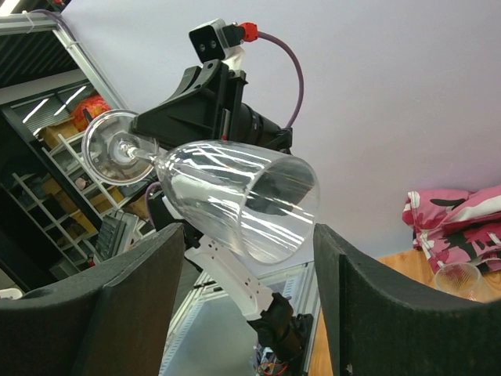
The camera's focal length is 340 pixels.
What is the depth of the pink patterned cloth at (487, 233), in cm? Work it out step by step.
Physical size ≈ 16.6 cm
Edge pixels: (482, 190), (493, 270)
Size in pixels = sqrt((493 - 482)^2 + (270 - 190)^2) = 81 px
Depth = focal length * physical size / size in pixels = 340 * 16.6 / 81 = 69.7 cm
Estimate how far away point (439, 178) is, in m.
0.77
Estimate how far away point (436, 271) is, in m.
0.66
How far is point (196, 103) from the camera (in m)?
0.34
